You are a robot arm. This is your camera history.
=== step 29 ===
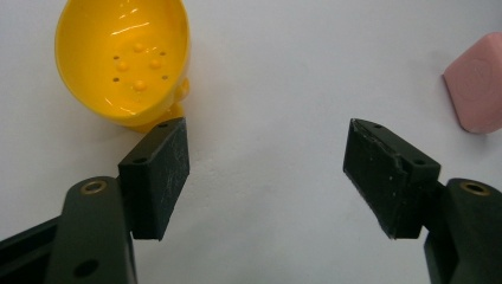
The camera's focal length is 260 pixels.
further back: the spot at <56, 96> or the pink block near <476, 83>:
the pink block near <476, 83>
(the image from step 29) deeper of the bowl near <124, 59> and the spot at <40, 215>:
the bowl near <124, 59>
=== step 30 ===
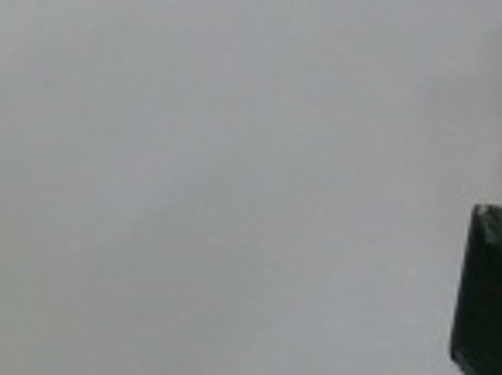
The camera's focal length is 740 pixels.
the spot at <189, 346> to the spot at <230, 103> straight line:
8.6 cm
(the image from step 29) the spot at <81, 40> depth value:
16.1 cm
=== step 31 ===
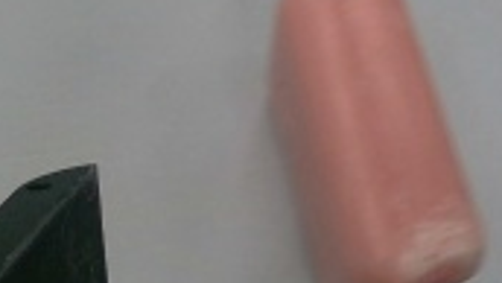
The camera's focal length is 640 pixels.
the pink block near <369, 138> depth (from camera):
13.2 cm
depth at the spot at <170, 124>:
18.8 cm
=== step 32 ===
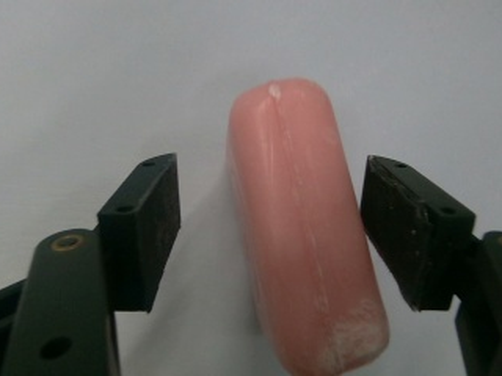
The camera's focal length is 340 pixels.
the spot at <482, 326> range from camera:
6.6 cm
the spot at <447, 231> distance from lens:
7.1 cm
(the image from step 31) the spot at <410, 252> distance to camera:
12.3 cm
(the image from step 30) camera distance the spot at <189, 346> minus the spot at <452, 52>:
-6.5 cm
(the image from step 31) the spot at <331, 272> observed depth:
14.3 cm
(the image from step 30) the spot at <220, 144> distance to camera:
24.6 cm
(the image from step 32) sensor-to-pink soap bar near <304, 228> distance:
8.6 cm
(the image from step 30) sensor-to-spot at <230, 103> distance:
25.4 cm
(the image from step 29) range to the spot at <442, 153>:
21.3 cm
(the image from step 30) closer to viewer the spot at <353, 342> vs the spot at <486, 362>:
the spot at <486, 362>
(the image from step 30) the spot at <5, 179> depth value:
23.0 cm
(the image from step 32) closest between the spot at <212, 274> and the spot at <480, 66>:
the spot at <212, 274>
